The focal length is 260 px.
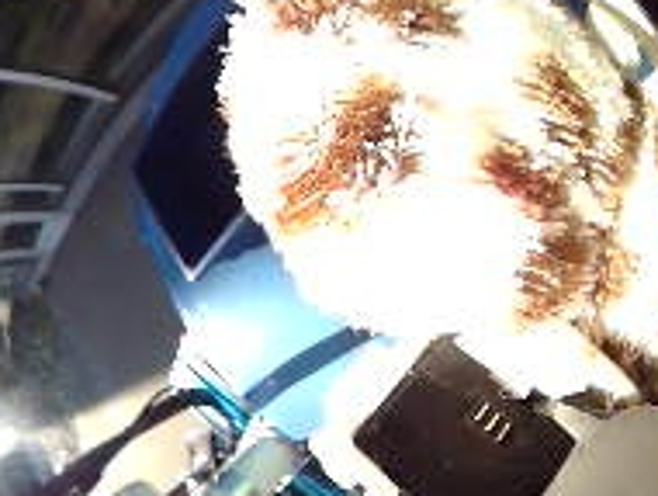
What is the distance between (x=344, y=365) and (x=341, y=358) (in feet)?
0.036

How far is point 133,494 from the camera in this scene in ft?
0.591

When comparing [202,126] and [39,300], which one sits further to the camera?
[39,300]

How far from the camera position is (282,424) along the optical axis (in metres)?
0.370

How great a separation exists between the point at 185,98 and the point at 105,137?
1.934m

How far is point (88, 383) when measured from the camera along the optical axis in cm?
198.4

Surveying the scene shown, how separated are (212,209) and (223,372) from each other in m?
0.286

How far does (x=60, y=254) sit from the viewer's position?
2092 mm

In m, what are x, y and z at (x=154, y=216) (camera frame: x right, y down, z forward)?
(-0.233, -0.052, 0.314)

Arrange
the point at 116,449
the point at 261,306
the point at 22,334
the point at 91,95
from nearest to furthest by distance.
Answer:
the point at 116,449 < the point at 261,306 < the point at 91,95 < the point at 22,334

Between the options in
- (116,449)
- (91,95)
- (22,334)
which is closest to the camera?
(116,449)

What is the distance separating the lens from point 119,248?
5.320ft

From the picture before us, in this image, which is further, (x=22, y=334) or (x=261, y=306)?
(x=22, y=334)

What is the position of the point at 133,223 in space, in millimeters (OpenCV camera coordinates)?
(-1348, -231, 1554)

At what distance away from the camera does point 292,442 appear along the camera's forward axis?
0.404 meters

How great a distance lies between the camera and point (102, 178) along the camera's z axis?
171.0 cm

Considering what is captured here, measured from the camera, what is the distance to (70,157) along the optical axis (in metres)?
1.540

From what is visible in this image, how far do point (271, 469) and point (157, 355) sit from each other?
1649mm

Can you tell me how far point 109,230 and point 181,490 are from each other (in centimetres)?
199.0

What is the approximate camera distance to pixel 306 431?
0.357 meters

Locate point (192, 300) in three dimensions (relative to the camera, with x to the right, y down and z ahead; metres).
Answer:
(-0.243, 0.088, 0.425)

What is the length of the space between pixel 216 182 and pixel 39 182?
2.469m

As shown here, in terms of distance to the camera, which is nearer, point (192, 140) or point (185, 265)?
point (185, 265)
